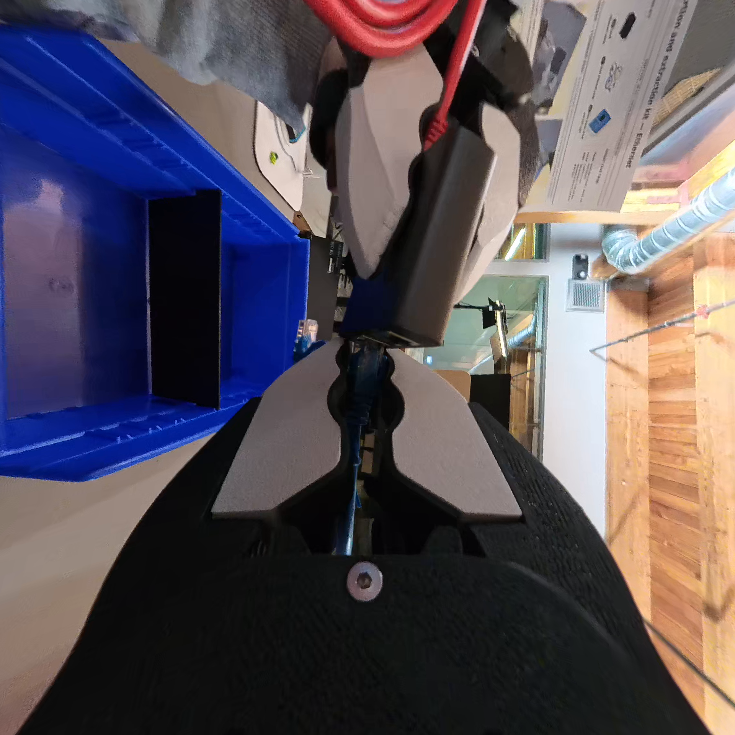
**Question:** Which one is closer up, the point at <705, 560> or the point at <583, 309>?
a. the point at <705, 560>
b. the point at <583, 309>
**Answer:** a

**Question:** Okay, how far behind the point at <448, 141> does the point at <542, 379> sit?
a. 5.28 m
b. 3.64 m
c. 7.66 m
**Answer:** b

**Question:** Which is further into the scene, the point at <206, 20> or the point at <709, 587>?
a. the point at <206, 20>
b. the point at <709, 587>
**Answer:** b

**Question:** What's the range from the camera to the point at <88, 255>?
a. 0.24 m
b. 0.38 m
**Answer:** a

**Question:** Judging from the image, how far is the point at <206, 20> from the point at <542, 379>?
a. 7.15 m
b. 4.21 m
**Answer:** b

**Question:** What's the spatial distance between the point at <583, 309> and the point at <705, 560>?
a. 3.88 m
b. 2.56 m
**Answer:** b

